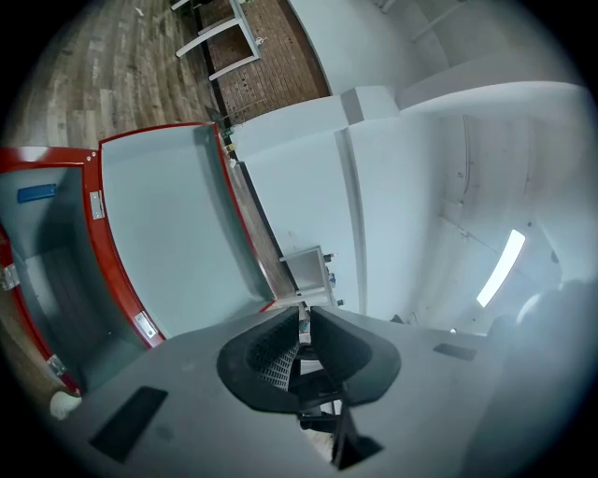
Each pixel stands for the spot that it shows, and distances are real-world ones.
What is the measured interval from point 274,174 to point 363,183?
1.167 m

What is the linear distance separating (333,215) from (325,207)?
0.536 ft

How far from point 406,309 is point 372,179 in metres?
3.818

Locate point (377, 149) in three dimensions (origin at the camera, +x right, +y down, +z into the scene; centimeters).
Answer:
(95.8, -112.2, 149.9)

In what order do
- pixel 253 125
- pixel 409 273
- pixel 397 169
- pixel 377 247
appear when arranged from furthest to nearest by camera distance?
pixel 409 273
pixel 377 247
pixel 397 169
pixel 253 125

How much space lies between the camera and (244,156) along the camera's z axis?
148.0cm

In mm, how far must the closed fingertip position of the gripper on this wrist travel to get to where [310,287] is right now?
2747

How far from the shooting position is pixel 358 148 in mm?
1504

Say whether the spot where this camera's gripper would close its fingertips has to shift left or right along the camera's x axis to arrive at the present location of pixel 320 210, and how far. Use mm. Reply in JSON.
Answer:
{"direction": "right", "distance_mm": 271}

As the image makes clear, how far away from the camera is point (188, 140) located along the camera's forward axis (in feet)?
0.564

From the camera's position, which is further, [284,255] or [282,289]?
[284,255]

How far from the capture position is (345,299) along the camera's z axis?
2.940 meters

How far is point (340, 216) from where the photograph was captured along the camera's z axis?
202.7 cm

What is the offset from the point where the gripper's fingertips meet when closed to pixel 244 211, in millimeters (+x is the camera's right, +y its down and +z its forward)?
(-667, -362, 1444)

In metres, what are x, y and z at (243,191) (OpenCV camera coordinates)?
(-0.717, -0.573, 1.631)

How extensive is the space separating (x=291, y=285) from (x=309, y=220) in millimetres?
1301

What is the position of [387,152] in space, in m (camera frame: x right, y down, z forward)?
(1.113, -1.112, 1.506)

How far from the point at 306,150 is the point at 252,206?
3.276 ft

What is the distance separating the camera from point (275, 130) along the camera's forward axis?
1359 millimetres

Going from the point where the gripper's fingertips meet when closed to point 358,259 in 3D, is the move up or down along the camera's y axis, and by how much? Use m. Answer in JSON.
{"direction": "down", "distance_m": 0.322}

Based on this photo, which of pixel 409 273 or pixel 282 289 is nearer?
pixel 282 289

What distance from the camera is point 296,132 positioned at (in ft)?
4.542

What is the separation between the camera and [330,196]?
1.889 meters

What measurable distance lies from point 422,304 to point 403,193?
3163 mm

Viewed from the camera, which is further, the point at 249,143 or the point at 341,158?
the point at 341,158

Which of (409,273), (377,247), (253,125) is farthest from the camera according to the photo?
(409,273)

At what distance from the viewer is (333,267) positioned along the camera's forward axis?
2.486 metres
